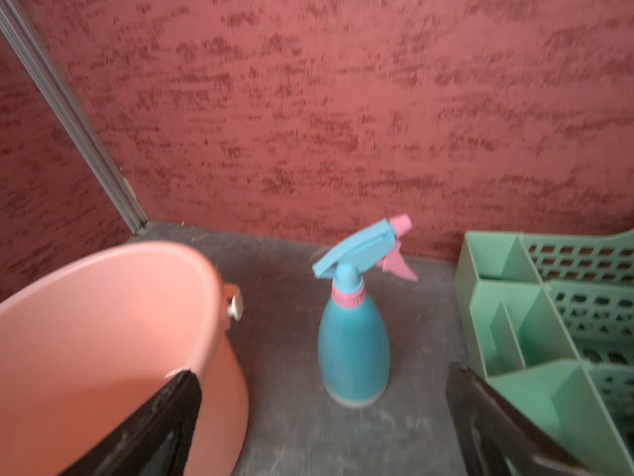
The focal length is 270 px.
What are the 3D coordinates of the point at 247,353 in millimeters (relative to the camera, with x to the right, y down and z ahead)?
(-97, 148, 374)

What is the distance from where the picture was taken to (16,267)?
1.658ft

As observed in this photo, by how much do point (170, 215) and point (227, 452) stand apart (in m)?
0.564

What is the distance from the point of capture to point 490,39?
28.1cm

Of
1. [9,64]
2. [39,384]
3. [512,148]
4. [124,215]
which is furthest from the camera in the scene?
[124,215]

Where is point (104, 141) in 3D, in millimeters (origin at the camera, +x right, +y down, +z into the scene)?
(-469, -197, 587)

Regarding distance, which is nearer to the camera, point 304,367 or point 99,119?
point 304,367

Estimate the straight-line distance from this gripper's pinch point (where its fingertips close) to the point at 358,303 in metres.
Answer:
0.148

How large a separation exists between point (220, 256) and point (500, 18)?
52.5 centimetres

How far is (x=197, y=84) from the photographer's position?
1.399 ft

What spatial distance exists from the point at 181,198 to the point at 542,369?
0.667 meters

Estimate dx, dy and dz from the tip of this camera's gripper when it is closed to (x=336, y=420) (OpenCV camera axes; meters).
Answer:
(0.020, 0.140, 0.203)

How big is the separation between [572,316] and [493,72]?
0.275 m

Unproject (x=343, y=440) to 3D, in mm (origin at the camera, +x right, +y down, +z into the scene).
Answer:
(28, 199, 286)

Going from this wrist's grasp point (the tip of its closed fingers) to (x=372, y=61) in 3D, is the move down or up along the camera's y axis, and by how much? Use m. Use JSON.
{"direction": "up", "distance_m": 0.254}

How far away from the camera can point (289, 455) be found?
0.925 ft

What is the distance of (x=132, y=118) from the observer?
51.6 centimetres

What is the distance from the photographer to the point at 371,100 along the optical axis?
0.356m

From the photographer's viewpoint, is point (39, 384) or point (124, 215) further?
point (124, 215)

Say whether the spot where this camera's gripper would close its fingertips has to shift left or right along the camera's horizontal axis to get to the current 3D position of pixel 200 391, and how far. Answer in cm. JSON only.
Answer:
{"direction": "left", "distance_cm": 4.4}

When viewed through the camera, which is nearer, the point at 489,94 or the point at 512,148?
the point at 489,94

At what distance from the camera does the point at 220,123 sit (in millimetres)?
457

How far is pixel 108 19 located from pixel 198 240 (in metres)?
0.371

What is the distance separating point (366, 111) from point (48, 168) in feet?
2.050

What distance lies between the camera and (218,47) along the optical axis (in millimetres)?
379

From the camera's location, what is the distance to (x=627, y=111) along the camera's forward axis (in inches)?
11.06

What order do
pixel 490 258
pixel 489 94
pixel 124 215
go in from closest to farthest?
1. pixel 489 94
2. pixel 490 258
3. pixel 124 215
